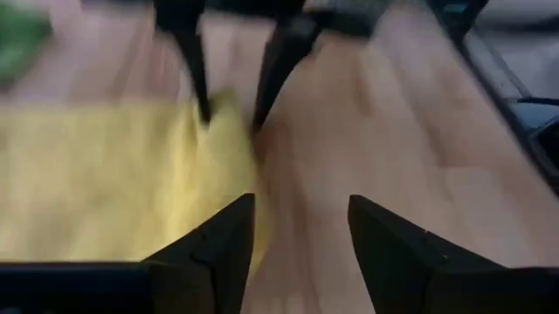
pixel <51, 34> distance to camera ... 266 mm
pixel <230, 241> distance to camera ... 71 mm
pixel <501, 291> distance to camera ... 42 mm
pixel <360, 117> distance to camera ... 259 mm
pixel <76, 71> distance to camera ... 244 mm
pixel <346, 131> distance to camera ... 247 mm
